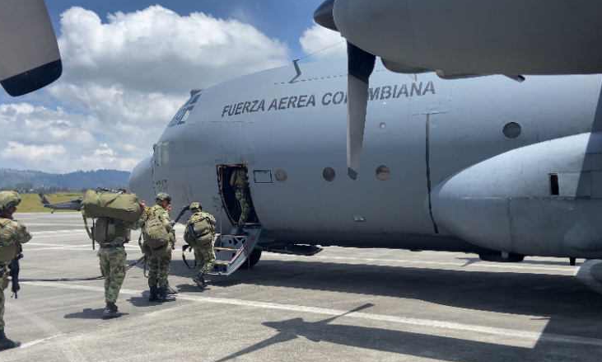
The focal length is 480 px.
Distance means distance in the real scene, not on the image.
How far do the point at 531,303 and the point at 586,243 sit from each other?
180 cm

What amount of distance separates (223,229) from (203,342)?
6.61 m

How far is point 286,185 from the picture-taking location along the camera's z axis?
38.6 feet

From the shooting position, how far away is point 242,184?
1281 cm

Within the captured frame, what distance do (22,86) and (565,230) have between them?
845cm

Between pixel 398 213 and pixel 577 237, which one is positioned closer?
pixel 577 237

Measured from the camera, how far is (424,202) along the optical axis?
993cm

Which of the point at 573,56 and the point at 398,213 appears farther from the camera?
the point at 398,213

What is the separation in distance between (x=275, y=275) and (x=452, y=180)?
19.2 feet

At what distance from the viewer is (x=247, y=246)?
41.2ft

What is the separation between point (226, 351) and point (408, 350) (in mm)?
2460

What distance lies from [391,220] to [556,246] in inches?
131

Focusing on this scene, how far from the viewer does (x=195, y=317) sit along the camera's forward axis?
859 cm

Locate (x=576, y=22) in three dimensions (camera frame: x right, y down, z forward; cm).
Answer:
(228, -131, 399)

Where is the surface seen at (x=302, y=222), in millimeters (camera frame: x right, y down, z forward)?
(41, 1023, 11968)

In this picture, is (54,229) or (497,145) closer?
(497,145)

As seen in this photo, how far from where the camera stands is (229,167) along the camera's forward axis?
526 inches

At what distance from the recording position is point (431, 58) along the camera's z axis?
4621mm

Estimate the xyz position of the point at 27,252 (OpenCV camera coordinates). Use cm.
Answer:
(-1138, 298, 2003)

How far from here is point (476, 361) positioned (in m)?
6.00

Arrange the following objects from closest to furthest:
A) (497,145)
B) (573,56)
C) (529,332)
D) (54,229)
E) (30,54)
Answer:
1. (573,56)
2. (30,54)
3. (529,332)
4. (497,145)
5. (54,229)

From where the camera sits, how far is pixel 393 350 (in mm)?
6482

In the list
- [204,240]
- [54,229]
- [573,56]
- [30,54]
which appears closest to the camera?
[573,56]
